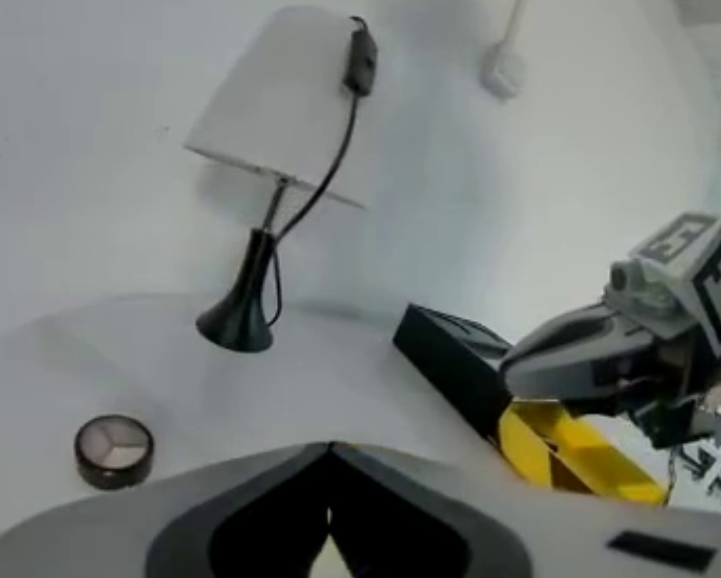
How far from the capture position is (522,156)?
26.58 inches

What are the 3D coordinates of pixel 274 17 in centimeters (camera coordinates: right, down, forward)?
(-7.8, -26.7, 24.6)

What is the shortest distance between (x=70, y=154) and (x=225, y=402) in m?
0.43

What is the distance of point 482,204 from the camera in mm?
672

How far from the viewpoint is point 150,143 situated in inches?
14.93

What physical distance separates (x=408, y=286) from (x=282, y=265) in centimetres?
27.2

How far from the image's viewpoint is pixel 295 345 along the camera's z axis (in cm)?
41.9

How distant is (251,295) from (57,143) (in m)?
0.38

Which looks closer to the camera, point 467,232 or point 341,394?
point 341,394

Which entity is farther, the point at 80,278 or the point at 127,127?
the point at 80,278

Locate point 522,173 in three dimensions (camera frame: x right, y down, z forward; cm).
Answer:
(38.5, -27.0, 69.2)

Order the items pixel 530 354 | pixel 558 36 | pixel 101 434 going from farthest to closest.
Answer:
pixel 558 36 → pixel 530 354 → pixel 101 434

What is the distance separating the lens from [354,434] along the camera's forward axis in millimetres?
292

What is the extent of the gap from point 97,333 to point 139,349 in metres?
0.05

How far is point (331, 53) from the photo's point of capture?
23.7cm

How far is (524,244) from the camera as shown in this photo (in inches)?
30.55

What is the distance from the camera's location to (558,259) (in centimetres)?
86.4

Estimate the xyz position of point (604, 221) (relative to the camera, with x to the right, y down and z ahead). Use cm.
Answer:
(81.1, -22.0, 91.9)

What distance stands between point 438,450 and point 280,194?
333mm

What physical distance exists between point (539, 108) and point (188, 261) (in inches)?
32.27

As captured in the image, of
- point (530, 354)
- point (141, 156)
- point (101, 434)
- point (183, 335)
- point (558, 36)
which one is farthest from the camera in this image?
point (558, 36)

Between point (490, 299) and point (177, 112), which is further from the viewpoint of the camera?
point (490, 299)

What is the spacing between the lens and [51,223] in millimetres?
347
